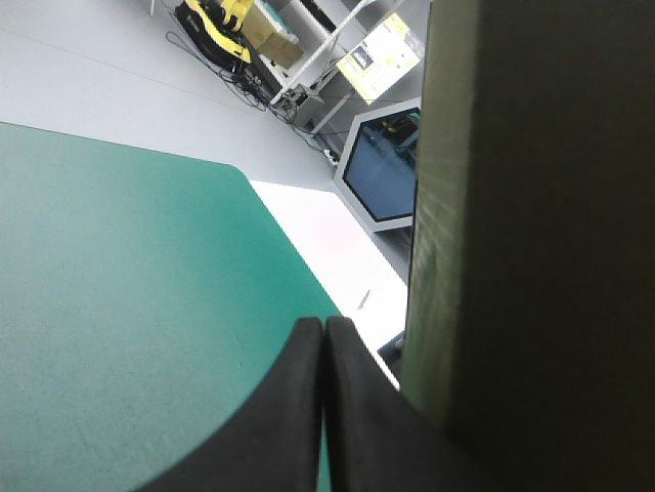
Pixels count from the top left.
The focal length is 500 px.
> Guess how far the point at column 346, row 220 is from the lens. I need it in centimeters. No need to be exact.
199
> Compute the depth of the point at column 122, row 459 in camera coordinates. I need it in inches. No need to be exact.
17
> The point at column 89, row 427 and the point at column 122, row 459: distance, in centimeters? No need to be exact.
4
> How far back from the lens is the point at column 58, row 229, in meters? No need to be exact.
0.55
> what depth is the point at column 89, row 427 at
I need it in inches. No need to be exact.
17
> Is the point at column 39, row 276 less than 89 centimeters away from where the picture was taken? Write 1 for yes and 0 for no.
1
